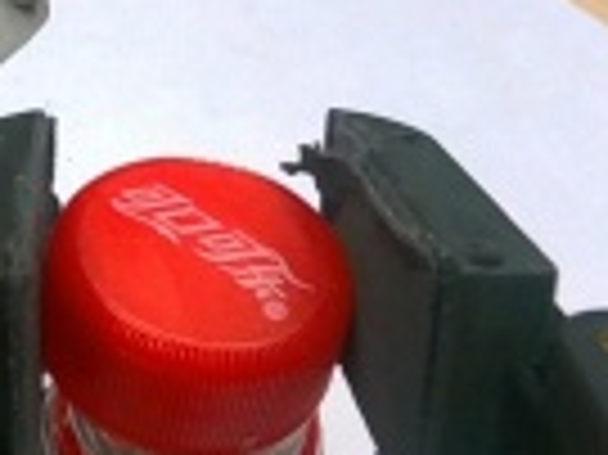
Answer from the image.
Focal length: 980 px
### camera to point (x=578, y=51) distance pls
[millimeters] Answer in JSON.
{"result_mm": 529}

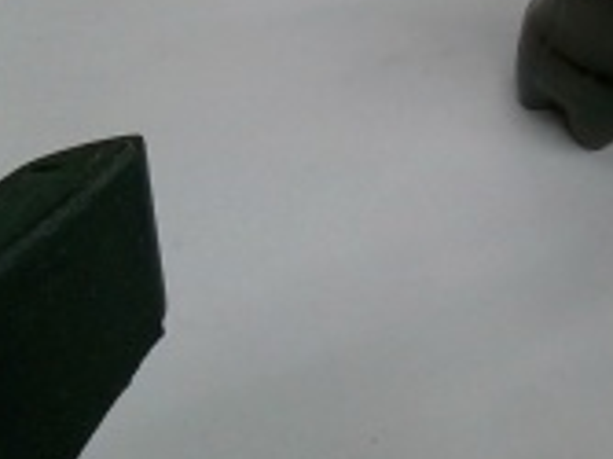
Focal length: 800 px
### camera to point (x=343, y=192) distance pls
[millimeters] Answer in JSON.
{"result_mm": 254}

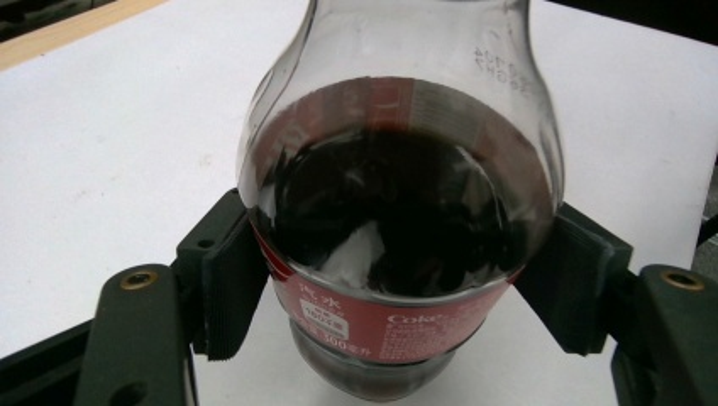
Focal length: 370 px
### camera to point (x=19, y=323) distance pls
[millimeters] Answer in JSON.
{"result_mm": 182}

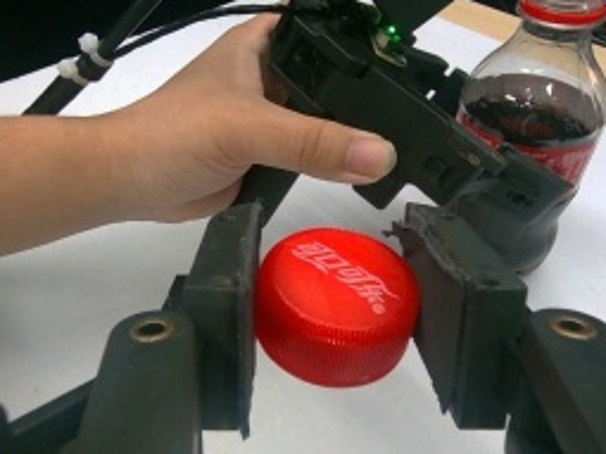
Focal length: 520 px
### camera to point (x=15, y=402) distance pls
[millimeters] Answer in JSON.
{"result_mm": 248}

